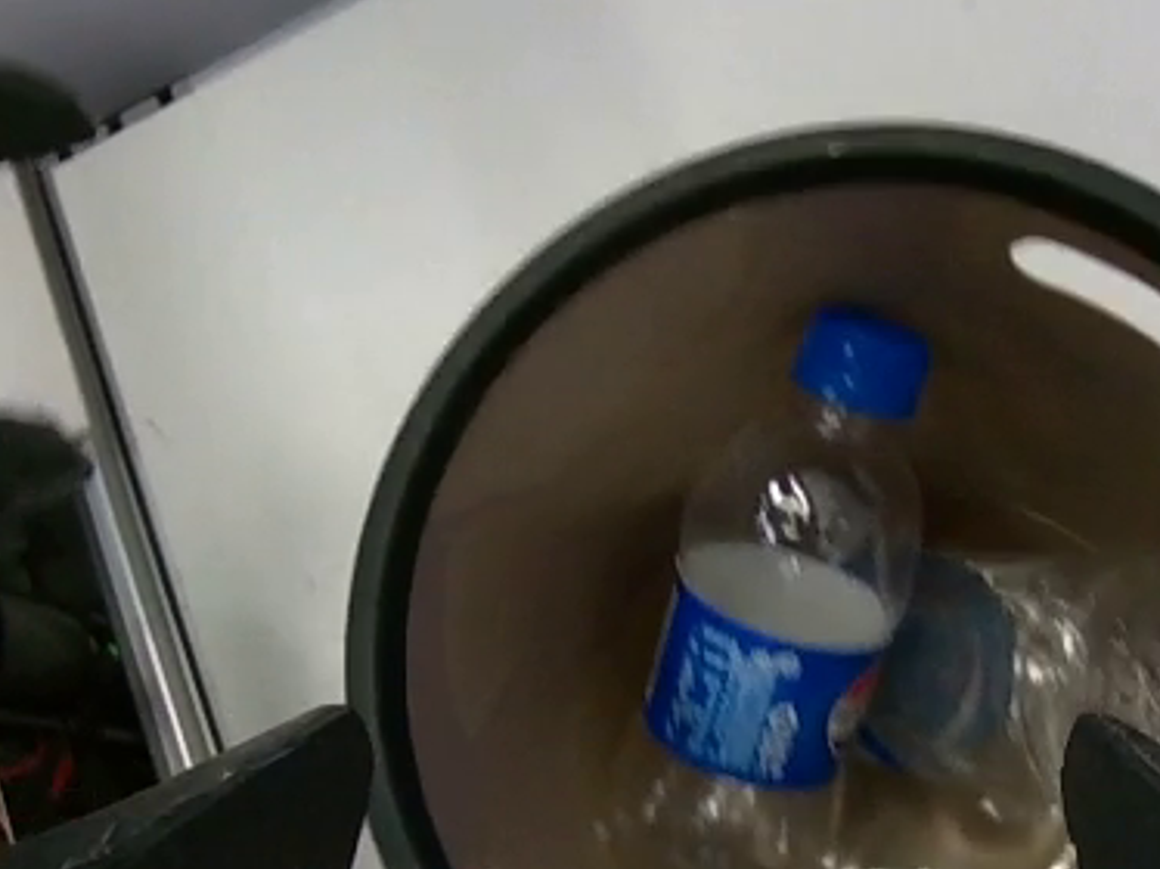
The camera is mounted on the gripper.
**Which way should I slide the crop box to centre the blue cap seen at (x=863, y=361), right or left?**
right

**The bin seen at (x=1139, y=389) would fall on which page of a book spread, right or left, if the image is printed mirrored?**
left

